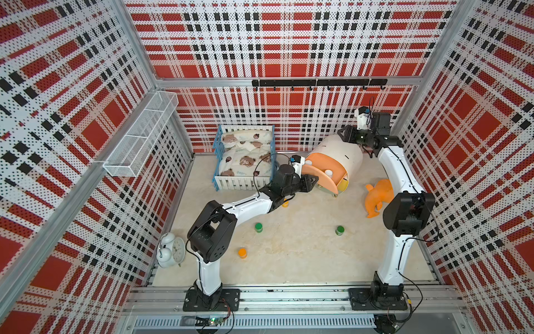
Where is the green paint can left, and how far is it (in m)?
(258, 227), 0.902 m
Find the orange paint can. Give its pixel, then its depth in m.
(242, 254), 0.832 m
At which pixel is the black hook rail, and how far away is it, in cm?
(256, 83), 89.7 cm
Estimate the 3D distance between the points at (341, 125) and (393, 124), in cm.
27.4
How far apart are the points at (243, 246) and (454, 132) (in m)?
0.95
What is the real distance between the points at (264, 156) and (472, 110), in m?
0.85
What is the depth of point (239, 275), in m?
0.81
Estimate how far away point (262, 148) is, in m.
1.12
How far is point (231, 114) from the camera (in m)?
1.09
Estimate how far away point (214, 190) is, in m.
1.06
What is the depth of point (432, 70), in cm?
86.1
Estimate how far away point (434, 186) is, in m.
0.87
